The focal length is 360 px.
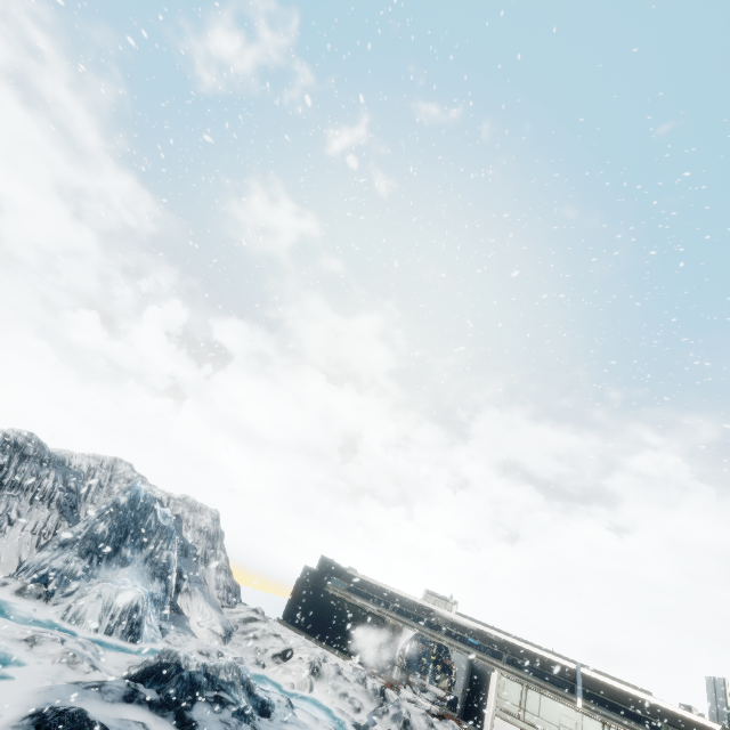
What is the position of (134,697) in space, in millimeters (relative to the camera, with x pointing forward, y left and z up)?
(10195, 6452, -9287)

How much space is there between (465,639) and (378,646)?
997cm

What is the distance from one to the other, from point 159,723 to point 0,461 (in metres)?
15.0

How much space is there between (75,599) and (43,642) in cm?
368

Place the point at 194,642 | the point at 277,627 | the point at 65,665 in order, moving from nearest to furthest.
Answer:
the point at 65,665
the point at 194,642
the point at 277,627

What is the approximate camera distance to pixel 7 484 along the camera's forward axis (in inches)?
683

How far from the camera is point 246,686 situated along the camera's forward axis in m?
13.1

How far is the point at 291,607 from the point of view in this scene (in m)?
26.0

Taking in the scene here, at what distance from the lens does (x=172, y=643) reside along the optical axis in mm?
15625

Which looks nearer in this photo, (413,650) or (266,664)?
(266,664)

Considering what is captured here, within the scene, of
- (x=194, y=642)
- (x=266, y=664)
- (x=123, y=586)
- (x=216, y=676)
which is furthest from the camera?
(x=266, y=664)

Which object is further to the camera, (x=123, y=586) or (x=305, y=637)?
(x=305, y=637)

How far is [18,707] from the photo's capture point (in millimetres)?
8195

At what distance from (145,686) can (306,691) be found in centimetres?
929

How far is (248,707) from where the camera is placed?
1138 cm

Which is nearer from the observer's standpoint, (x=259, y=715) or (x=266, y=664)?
(x=259, y=715)

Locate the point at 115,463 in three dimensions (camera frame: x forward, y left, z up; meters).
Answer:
(24.38, 16.64, -6.59)

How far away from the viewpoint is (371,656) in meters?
22.5

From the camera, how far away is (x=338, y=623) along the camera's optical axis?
24.3 metres

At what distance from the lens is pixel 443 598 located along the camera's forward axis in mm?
27922

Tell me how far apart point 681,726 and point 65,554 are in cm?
3066

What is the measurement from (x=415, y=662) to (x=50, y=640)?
26412 mm

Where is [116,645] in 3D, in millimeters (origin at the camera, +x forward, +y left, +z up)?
(13633, 9266, -10459)
